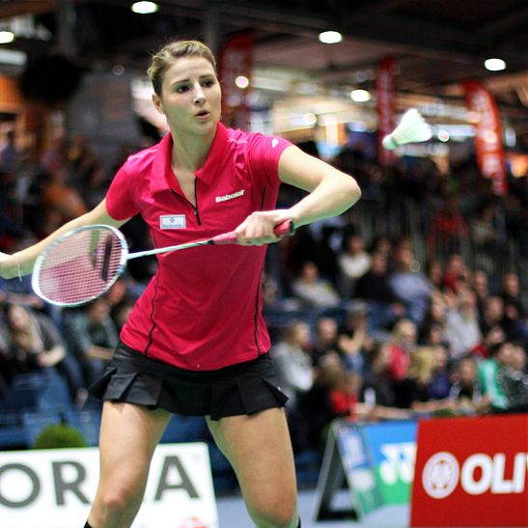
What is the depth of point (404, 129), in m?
4.125
